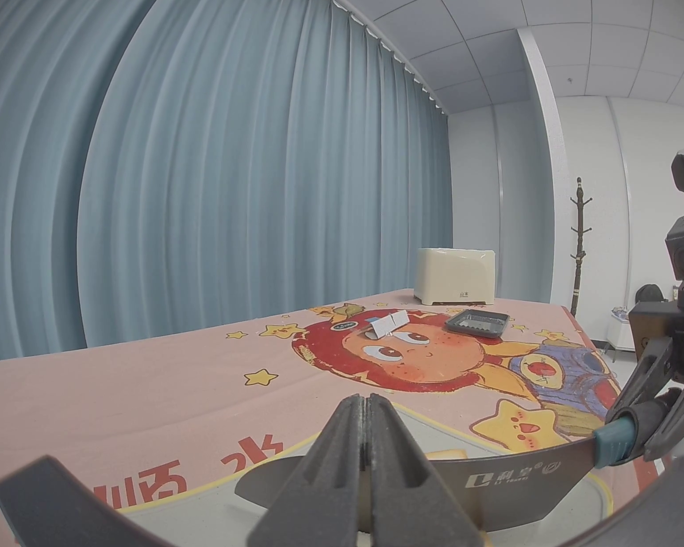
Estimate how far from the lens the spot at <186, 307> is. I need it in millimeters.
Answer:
About 777 millimeters.
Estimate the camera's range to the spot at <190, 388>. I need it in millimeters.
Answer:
About 197 millimeters.
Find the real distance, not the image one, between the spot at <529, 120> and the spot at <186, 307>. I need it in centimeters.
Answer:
Close to 360.0 centimeters.
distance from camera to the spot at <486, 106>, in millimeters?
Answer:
About 2257 millimeters from the camera.
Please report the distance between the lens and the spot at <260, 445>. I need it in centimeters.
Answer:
About 13.5 centimeters.
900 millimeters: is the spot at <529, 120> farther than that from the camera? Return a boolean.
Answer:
true
